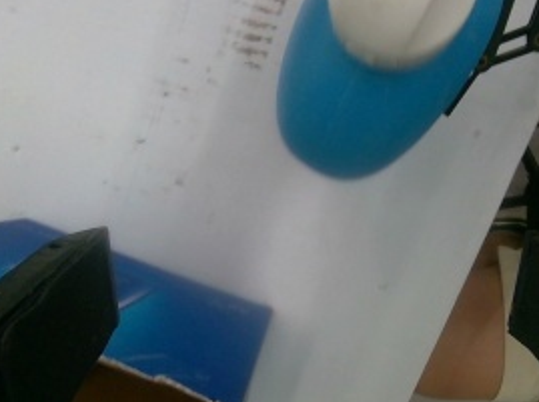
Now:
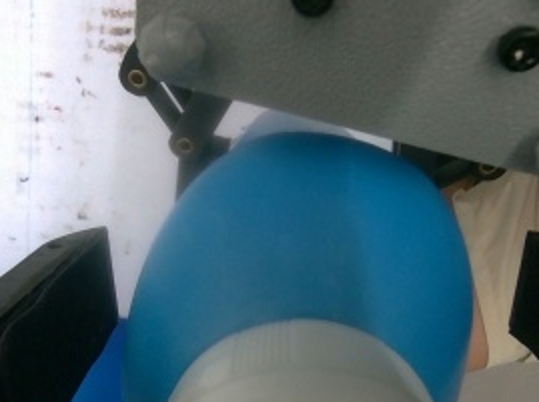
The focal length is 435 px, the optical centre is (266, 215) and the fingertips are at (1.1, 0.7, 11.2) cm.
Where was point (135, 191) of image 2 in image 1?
[230, 170]
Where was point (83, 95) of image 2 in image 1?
[208, 82]
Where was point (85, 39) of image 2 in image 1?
[222, 38]
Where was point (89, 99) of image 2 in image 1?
[212, 86]
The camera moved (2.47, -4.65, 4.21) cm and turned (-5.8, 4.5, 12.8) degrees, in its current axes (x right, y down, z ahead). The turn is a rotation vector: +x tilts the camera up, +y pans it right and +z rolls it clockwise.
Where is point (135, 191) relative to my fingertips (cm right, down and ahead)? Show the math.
Match in image 1: (230, 170)
Lens distortion: small
With the camera's turn undone = (230, 170) rotated by (5.8, -4.5, -12.8) degrees = (180, 138)
Disparity in y = 138 - 191 = -53 px
Pixels from centre = 138 - 215 = -77 px
Depth = (focal length · move down - pixels from centre · move ahead) / disparity = (435 · (-4.65) - (-77) · 4.21) / (-53) = (-2022.75 - (-324.17)) / (-53) = -1698.58 / (-53) = 32.0 cm
Right of the camera = (x - centre x) · depth / focal length = (135 - 266) · 32.0 / 435 = -9.6 cm
Down from the camera = (y - centre y) · depth / focal length = (191 - 215) · 32.0 / 435 = -1.8 cm
Offset = (right, down, depth) - fingertips = (-9.6, -1.8, 32.0) - (1.1, 0.7, 11.2) = (-10.7, -2.5, 20.8) cm
Would closing now pinch that exact spot? no
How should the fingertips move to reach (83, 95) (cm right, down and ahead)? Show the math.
Match in image 1: (208, 82)
Lens distortion: small
With the camera's turn undone = (208, 82) rotated by (5.8, -4.5, -12.8) degrees = (136, 51)
Disparity in x = 136 - 83 = 53 px
Pixels from centre = 136 - 266 = -130 px
Depth = (focal length · move right - pixels from centre · move ahead) / disparity = (435 · 2.47 - (-130) · 4.21) / 53 = (1074.45 - (-547.3)) / 53 = 1621.75 / 53 = 30.6 cm
Right of the camera = (x - centre x) · depth / focal length = (83 - 266) · 30.6 / 435 = -12.9 cm
Down from the camera = (y - centre y) · depth / focal length = (95 - 215) · 30.6 / 435 = -8.4 cm
Offset = (right, down, depth) - fingertips = (-12.9, -8.4, 30.6) - (1.1, 0.7, 11.2) = (-14.0, -9.1, 19.4) cm
Would closing now pinch that exact spot? no
